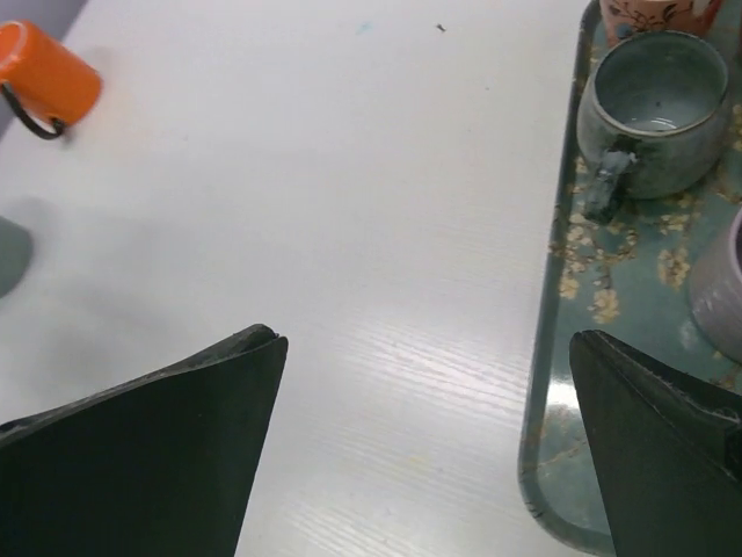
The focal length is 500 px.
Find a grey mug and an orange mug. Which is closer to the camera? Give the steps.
Grey mug: pixel (654, 110), depth ≈ 34.1 cm
Orange mug: pixel (46, 84), depth ≈ 54.6 cm
Comparison: 34.1 < 54.6
Closer: grey mug
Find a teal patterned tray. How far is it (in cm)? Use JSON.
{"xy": [617, 263], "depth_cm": 36.2}
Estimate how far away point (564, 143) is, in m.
0.405
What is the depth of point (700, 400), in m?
0.088
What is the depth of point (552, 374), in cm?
34.9
